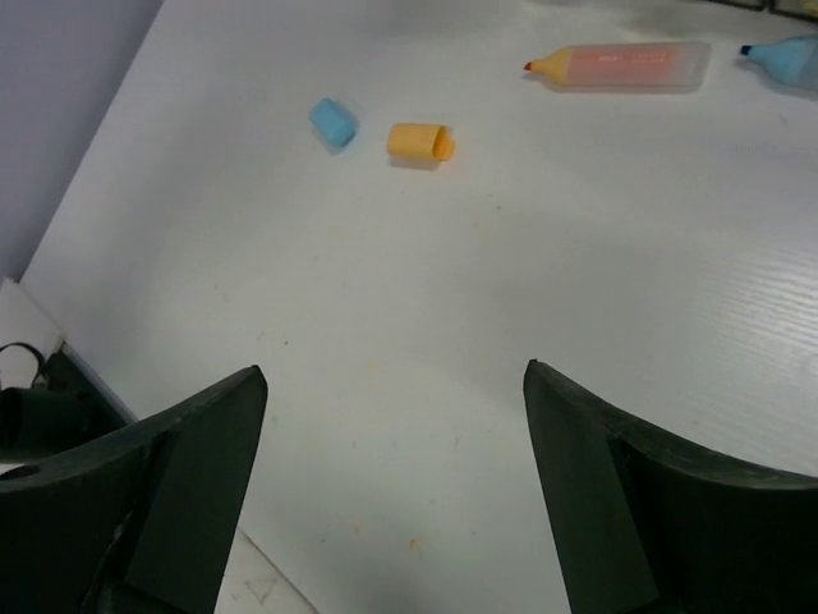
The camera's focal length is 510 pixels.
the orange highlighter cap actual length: 0.05 m
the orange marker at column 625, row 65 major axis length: 0.10 m
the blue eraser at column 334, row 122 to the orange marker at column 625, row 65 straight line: 0.20 m
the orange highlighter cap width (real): 0.02 m
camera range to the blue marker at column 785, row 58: 0.24 m
